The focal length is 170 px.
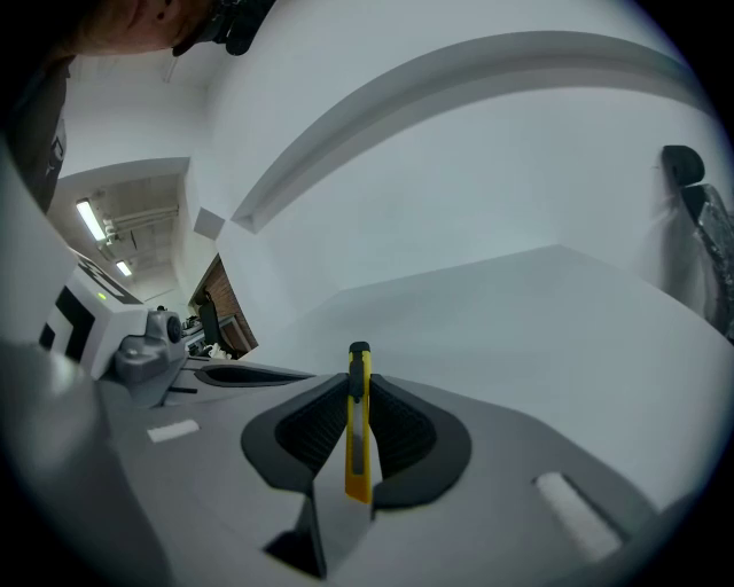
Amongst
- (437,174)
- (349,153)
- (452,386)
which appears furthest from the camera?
(349,153)

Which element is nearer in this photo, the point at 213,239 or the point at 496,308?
the point at 496,308

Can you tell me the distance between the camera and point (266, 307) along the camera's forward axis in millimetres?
1193

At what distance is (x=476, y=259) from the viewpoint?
59.4 centimetres

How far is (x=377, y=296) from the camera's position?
2.103 ft

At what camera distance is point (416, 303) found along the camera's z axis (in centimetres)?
46.1

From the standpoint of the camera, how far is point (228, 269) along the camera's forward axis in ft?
3.971

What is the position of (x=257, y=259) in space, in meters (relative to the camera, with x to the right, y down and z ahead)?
(-0.815, -0.232, 1.166)

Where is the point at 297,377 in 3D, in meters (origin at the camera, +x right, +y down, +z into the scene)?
(-0.052, 0.066, 0.118)

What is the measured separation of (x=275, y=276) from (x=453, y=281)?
1191 millimetres

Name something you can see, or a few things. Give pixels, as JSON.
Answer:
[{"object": "knife", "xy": [358, 437]}]

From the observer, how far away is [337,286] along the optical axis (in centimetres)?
96.1

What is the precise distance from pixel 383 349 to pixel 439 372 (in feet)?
0.408

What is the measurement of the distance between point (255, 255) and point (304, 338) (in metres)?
1.014

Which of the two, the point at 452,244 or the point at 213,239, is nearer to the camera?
the point at 452,244

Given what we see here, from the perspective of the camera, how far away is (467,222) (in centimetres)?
56.3

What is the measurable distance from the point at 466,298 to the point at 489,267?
222 millimetres

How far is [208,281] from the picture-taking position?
2244 millimetres
